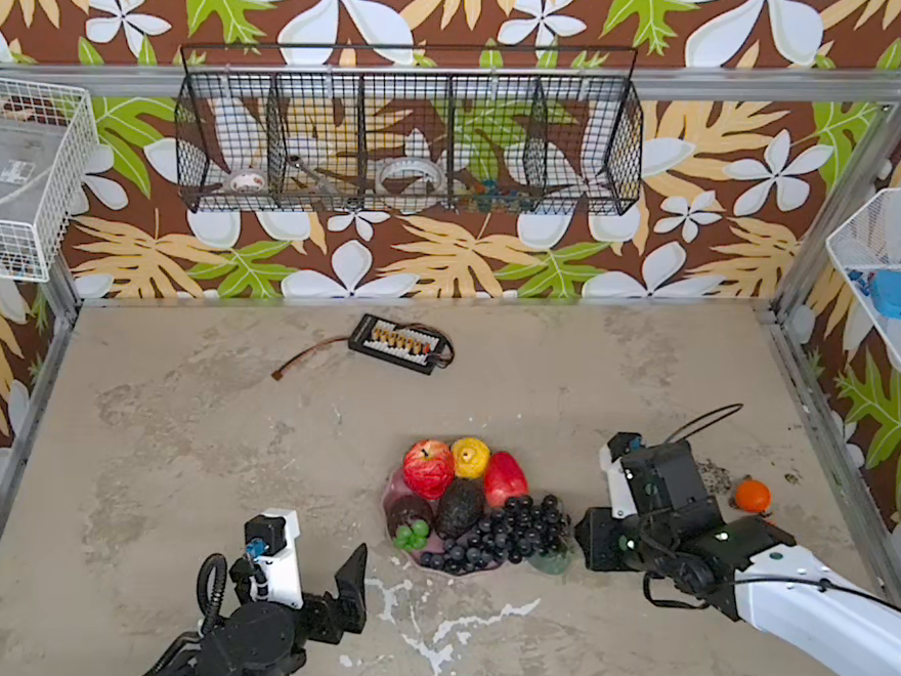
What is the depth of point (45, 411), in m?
1.11
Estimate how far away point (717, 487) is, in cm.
101.7
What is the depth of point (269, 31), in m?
0.91
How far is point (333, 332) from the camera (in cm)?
119.3
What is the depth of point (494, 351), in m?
1.17
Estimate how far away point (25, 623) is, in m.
0.90
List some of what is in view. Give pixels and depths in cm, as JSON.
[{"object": "black grape bunch", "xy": [476, 550], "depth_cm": 90.5}, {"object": "pink polka dot plate", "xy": [412, 553], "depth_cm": 92.6}, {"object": "red apple", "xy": [427, 468], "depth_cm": 94.3}, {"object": "black wire basket", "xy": [367, 130], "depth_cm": 98.5}]
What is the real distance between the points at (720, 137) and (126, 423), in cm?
92.2
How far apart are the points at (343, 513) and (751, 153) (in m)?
0.75
